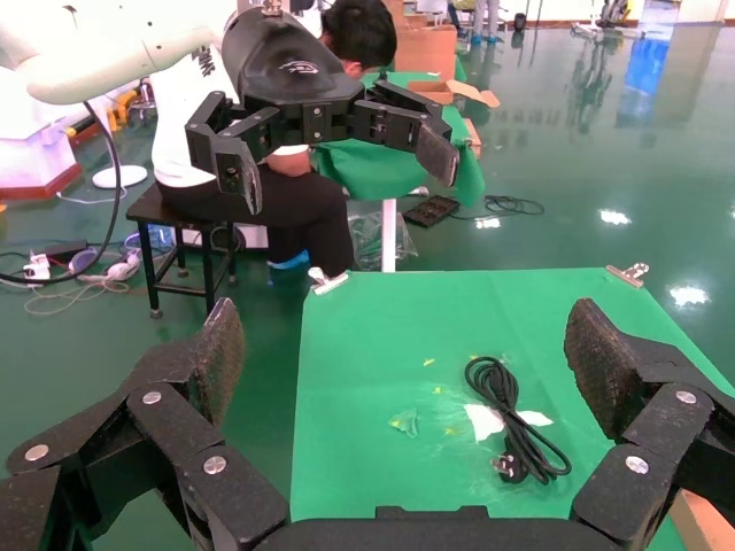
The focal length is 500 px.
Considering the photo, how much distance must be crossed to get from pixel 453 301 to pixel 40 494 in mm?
834

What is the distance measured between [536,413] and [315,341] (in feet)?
1.144

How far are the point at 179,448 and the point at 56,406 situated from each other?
1694mm

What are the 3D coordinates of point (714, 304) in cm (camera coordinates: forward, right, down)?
(188.2, 132.1, 11.2)

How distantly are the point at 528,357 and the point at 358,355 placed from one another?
260mm

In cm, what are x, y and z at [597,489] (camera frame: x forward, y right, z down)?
(7.4, 3.4, 3.2)

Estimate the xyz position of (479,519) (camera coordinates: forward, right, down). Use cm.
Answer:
(6.8, 1.5, 3.4)

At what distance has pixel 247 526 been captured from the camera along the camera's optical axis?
0.228ft

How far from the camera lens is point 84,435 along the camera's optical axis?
0.297 feet

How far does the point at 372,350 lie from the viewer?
2.568 feet

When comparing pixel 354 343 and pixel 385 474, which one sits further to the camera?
pixel 354 343

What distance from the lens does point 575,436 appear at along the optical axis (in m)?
0.637

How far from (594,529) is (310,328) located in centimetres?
77.3

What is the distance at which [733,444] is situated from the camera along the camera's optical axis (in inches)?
3.66

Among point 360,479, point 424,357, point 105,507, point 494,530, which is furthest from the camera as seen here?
point 424,357

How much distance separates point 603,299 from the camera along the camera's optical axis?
881 mm

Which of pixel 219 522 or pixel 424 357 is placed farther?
pixel 424 357

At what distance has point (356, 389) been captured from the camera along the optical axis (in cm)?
71.5

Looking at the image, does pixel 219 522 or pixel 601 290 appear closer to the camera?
pixel 219 522

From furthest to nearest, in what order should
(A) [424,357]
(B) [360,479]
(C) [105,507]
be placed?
(A) [424,357], (B) [360,479], (C) [105,507]

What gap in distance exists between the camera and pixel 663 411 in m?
0.092

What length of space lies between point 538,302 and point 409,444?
383 mm

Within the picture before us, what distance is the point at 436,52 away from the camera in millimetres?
3050
